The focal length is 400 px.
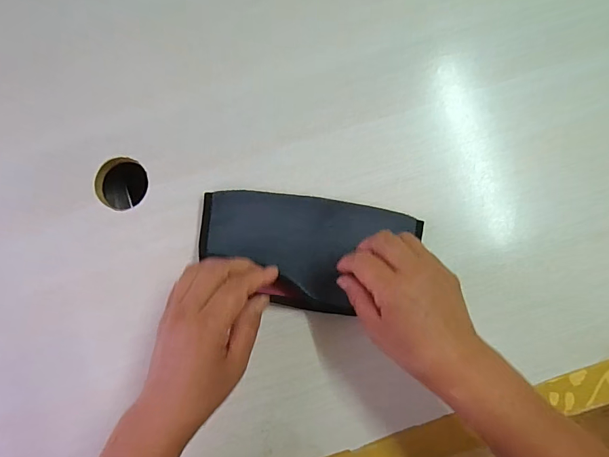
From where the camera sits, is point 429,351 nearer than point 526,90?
Yes

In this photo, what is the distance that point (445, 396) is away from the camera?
29.2cm

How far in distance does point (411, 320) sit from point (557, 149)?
0.878 ft

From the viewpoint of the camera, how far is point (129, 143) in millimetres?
416

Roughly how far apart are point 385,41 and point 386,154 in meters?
0.125

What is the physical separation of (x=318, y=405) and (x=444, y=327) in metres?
0.165

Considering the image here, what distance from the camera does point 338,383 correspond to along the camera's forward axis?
0.385 m

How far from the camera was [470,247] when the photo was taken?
41.5 cm

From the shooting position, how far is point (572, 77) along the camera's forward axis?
417 mm

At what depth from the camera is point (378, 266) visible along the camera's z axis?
1.042ft

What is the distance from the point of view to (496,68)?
41.7 cm

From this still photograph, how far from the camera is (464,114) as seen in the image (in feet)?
1.357

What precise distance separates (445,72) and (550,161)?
0.468 ft

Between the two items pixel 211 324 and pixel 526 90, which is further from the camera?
pixel 526 90

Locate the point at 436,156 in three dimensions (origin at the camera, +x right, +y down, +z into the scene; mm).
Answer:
(136, -74, 410)

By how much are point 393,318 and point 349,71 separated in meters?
0.265

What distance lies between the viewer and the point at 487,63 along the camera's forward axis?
0.418 meters

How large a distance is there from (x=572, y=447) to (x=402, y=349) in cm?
13.0

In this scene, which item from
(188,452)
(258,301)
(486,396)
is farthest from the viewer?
(188,452)

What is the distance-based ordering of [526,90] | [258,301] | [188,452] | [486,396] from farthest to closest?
[526,90] > [188,452] > [258,301] > [486,396]

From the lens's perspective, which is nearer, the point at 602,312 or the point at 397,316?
the point at 397,316

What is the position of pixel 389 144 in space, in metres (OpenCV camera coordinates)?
(0.088, -0.087, 0.411)

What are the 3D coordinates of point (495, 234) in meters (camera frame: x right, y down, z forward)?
(0.199, 0.006, 0.413)
